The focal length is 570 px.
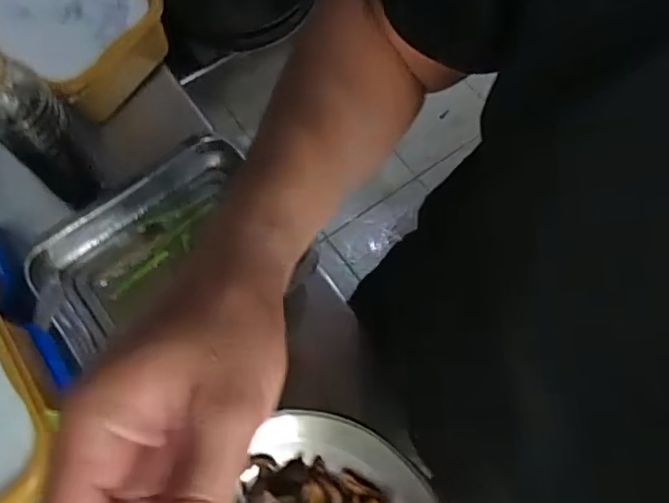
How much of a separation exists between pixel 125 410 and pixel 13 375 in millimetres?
248

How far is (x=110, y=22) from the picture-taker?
58.7 cm

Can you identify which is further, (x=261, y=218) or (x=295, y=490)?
(x=295, y=490)

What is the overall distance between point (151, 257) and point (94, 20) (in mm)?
272

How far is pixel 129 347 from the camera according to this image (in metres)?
0.183

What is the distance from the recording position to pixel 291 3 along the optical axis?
133.1cm

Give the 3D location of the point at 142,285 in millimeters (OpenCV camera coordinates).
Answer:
(-191, 34, 544)

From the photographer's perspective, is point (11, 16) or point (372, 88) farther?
point (11, 16)

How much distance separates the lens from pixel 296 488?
432 mm

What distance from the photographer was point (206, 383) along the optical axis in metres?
0.184

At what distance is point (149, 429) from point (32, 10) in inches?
22.57

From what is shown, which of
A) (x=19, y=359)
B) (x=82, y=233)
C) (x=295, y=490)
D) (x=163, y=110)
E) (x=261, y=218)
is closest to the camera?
(x=261, y=218)

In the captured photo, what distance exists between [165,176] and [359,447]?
1.034ft

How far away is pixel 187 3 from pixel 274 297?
1233 millimetres

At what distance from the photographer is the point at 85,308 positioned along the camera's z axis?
0.524 meters

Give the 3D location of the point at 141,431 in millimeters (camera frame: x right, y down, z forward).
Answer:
(-65, 60, 183)

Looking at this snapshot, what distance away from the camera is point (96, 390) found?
0.578ft

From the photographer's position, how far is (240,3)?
1300 mm

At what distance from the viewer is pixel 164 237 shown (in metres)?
0.559

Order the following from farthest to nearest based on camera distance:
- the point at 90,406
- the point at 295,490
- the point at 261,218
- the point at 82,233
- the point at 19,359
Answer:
the point at 82,233
the point at 295,490
the point at 19,359
the point at 261,218
the point at 90,406

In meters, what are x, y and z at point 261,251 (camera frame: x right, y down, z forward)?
(-0.029, 0.000, 0.219)

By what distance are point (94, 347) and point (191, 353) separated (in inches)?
14.39

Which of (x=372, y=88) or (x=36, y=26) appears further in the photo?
(x=36, y=26)
